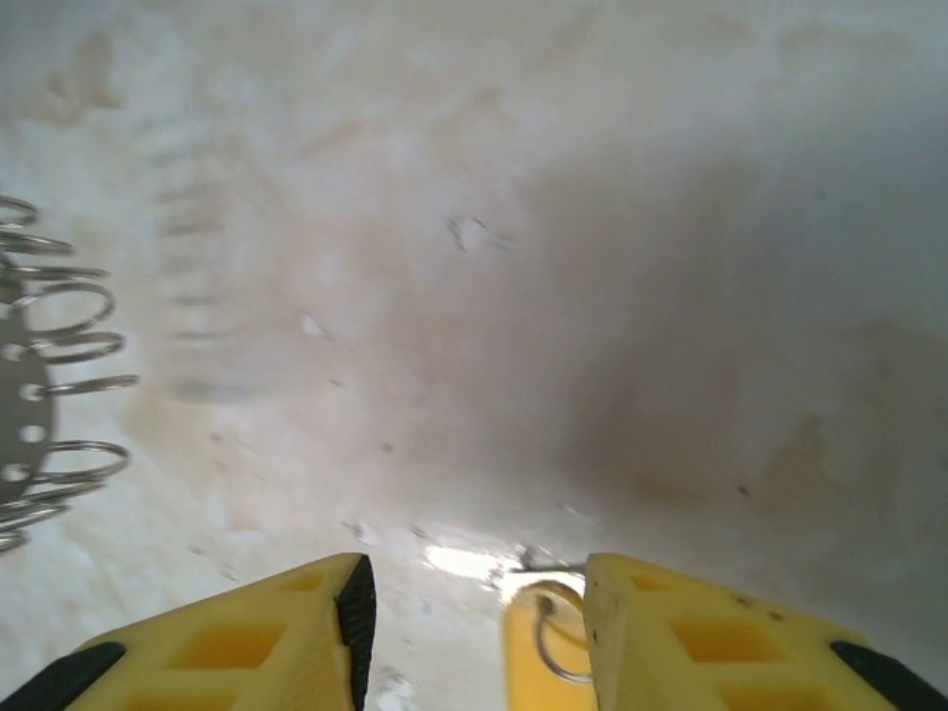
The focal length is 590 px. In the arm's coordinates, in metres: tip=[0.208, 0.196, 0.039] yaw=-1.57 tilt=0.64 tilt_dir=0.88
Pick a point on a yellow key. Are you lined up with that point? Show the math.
Yellow key: at (533, 645)
Spot straight below the gripper: (554, 522)
Offset right in the picture ~ -0.004 m
Offset up in the picture ~ -0.027 m
Picture right, in the arm's axes = (cos(yaw), sin(yaw)) = (cos(-1.57), sin(-1.57)) = (0.001, -1.000)
Picture up, in the arm's axes = (-sin(yaw), cos(yaw)) = (1.000, 0.001)
Move = offset right * picture right + offset up * picture up = -0.004 * (0.001, -1.000) + (-0.027) * (1.000, 0.001) = (-0.027, 0.004) m
New position = tip + move = (0.208, 0.196) + (-0.027, 0.004) = (0.181, 0.200) m
Distance to move = sqrt((-0.027)**2 + 0.004**2) = 0.027 m
Lined up (within 0.02 m)? 0.027 >= 0.02, so no
